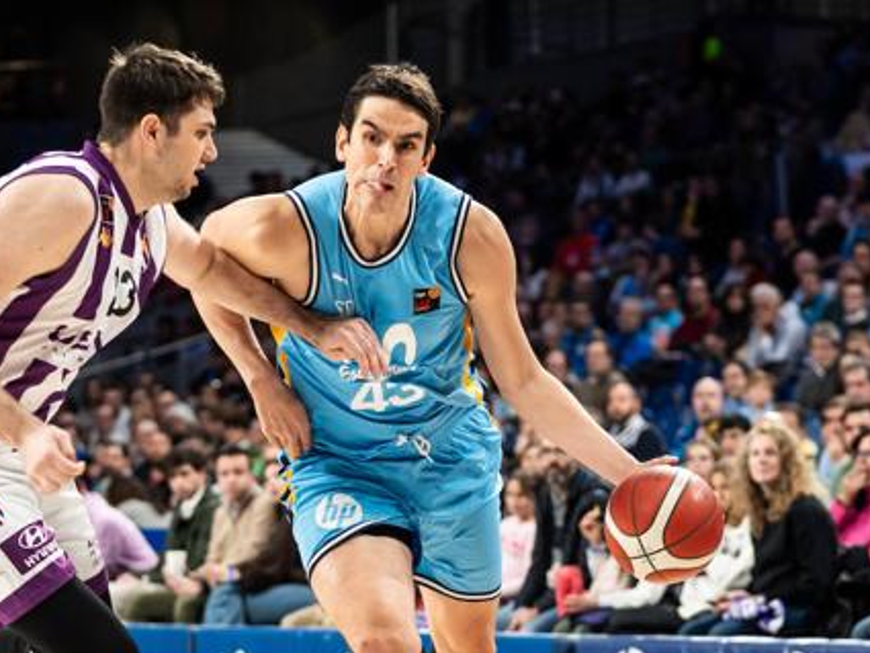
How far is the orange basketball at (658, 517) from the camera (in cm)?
531.6
